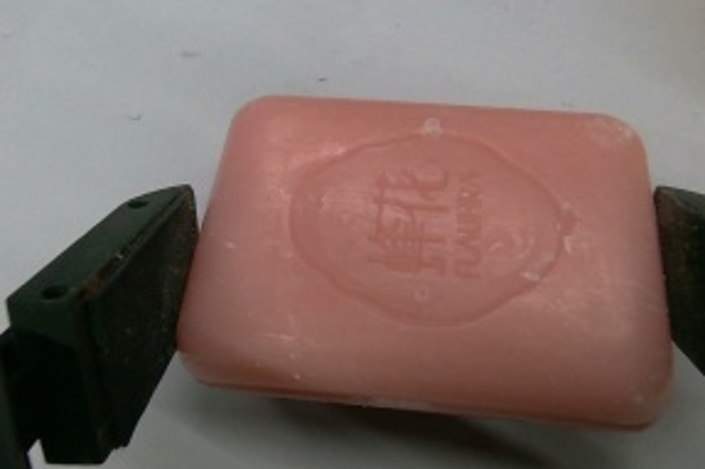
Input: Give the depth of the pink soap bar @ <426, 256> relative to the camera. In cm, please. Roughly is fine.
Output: 8 cm
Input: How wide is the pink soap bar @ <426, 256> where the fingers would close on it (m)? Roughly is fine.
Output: 0.07 m
